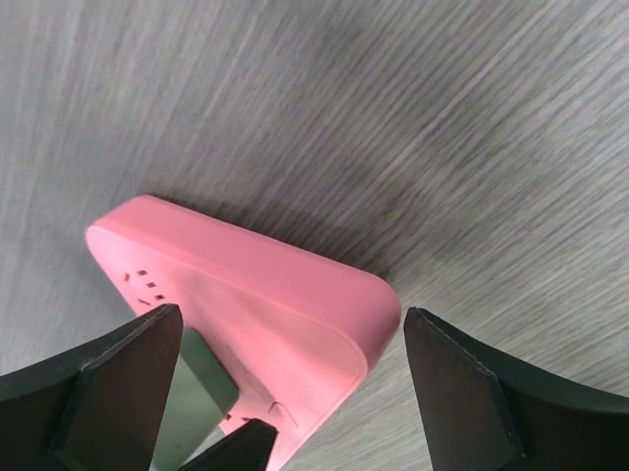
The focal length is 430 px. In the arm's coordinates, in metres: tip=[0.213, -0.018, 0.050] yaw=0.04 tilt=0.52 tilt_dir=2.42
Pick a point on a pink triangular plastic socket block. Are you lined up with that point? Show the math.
Pink triangular plastic socket block: pixel (298, 324)
Going straight down, the gripper lands at: (290, 312)
Offset right in the image: about 0.006 m
Offset up in the image: about 0.003 m
Image right, in the arm's axes = (cos(yaw), sin(yaw)) = (cos(0.04), sin(0.04)) = (0.999, 0.040)
Image up, in the arm's axes = (-sin(yaw), cos(yaw)) = (-0.040, 0.999)
Move = offset right * image right + offset up * image up = 0.006 * (0.999, 0.040) + 0.003 * (-0.040, 0.999) = (0.006, 0.003) m
New position = tip + move = (0.213, -0.018) + (0.006, 0.003) = (0.219, -0.015) m
Length of the move = sqrt(0.006^2 + 0.003^2) = 0.007 m
Lined up (within 0.02 m)? 0.007 < 0.02, so yes
